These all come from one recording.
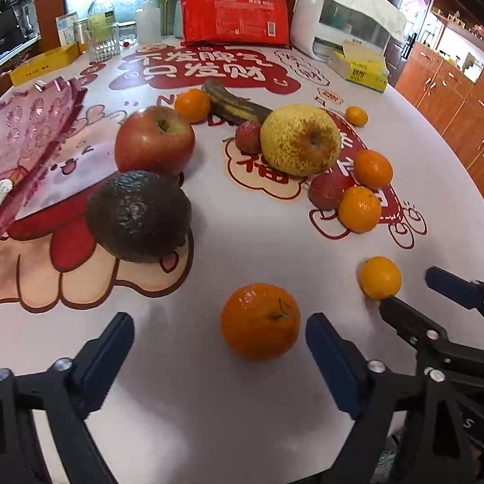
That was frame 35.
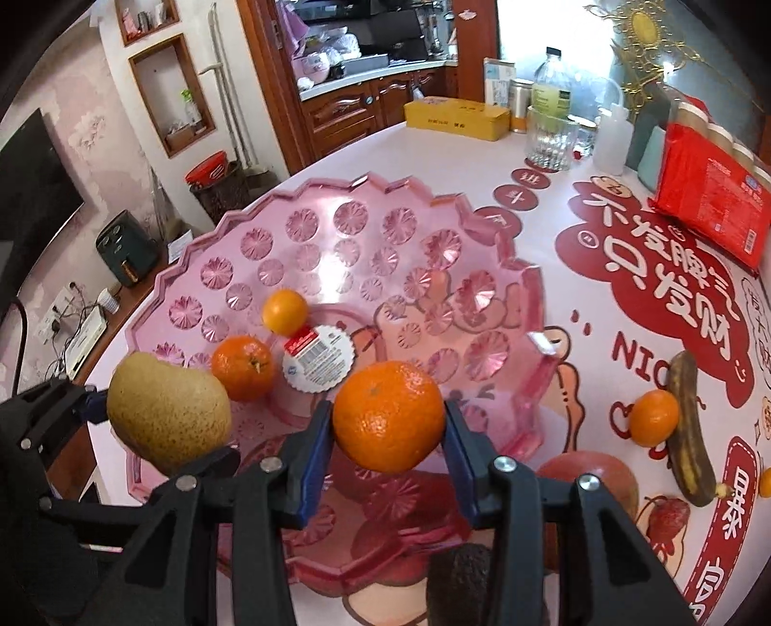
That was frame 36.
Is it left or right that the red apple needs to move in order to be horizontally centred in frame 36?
left
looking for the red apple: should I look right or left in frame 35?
left
